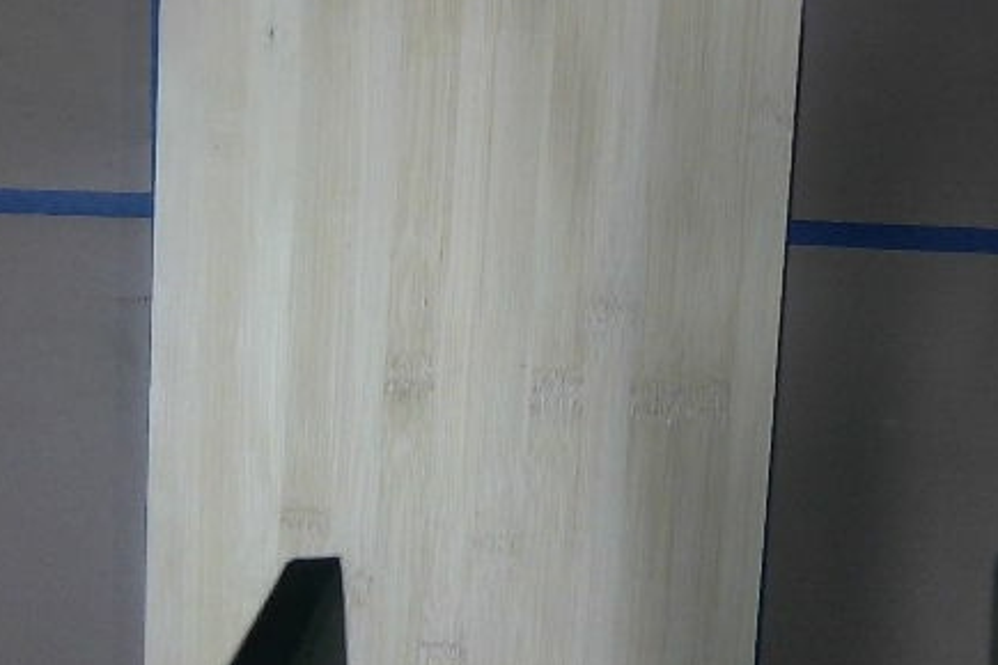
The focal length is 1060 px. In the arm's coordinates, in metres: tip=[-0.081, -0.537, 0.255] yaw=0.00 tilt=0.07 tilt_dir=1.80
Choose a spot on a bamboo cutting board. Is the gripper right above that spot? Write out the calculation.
Bamboo cutting board: pixel (471, 216)
Where the gripper would land: (625, 323)
Gap right in the image ≈ -0.058 m
Gap up in the image ≈ 0.043 m
Image right, in the arm's axes = (cos(yaw), sin(yaw)) = (cos(0.00), sin(0.00)) = (1.000, 0.000)
Image up, in the arm's axes = (-sin(yaw), cos(yaw)) = (0.000, 1.000)
Move = gap right × image right + gap up × image up = -0.058 × (1.000, 0.000) + 0.043 × (0.000, 1.000) = (-0.058, 0.043) m
Target = tip + move = (-0.081, -0.537) + (-0.058, 0.043) = (-0.139, -0.494) m
Length of the move = √((-0.058)² + 0.043²) = 0.072 m
Lined up (within 0.02 m)? 0.072 ≥ 0.02, so no
